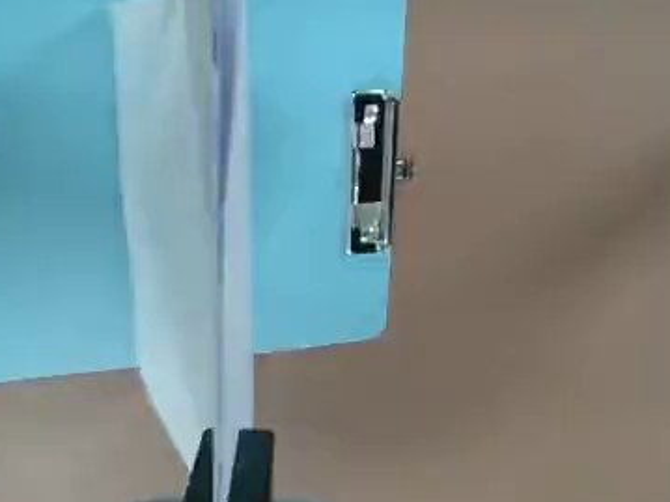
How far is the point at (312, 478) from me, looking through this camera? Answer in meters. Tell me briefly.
The point at (312, 478) has a depth from the camera of 0.507 meters.
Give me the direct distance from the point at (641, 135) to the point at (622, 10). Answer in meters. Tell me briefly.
The straight-line distance between the point at (641, 135) and the point at (622, 10) is 0.083 meters.
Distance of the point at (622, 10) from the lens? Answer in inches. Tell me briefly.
From where the picture was taken, the point at (622, 10) is about 17.2 inches away.
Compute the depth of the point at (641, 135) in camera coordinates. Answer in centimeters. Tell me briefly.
The camera is separated from the point at (641, 135) by 47.6 centimeters.
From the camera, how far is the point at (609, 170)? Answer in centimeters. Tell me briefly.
The estimated depth of the point at (609, 170) from the camera is 48.0 centimeters.
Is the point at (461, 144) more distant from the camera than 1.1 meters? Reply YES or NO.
NO
